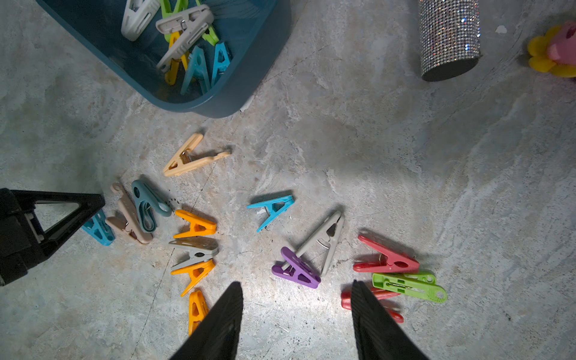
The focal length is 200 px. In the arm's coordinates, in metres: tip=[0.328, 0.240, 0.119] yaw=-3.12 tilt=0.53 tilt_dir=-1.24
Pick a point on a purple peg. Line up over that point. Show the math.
Purple peg: at (298, 273)
Where the gripper would land: (310, 239)
Gap right in the image: about -0.012 m
Gap up in the image: about -0.031 m
Image right, in the arm's axes = (cos(yaw), sin(yaw)) = (cos(-3.12), sin(-3.12)) = (-1.000, -0.022)
Image up, in the arm's axes = (-sin(yaw), cos(yaw)) = (0.022, -1.000)
Move = gap right * image right + gap up * image up = -0.012 * (-1.000, -0.022) + (-0.031) * (0.022, -1.000) = (0.011, 0.031) m
Target = tip + move = (0.328, 0.240) + (0.011, 0.031) = (0.339, 0.271) m
Distance to move = sqrt(0.011^2 + 0.031^2) = 0.033 m
Lined up already (within 0.02 m)? 0.033 >= 0.02, so no
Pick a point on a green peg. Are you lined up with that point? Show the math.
Green peg: at (417, 285)
Where the gripper would land: (310, 239)
Gap right in the image: about 0.090 m
Gap up in the image: about -0.031 m
Image right, in the arm's axes = (cos(yaw), sin(yaw)) = (cos(-3.12), sin(-3.12)) = (-1.000, -0.022)
Image up, in the arm's axes = (-sin(yaw), cos(yaw)) = (0.022, -1.000)
Move = gap right * image right + gap up * image up = 0.090 * (-1.000, -0.022) + (-0.031) * (0.022, -1.000) = (-0.091, 0.029) m
Target = tip + move = (0.328, 0.240) + (-0.091, 0.029) = (0.237, 0.269) m
Distance to move = sqrt((-0.091)^2 + 0.029^2) = 0.096 m
Lined up (within 0.02 m)? 0.096 >= 0.02, so no
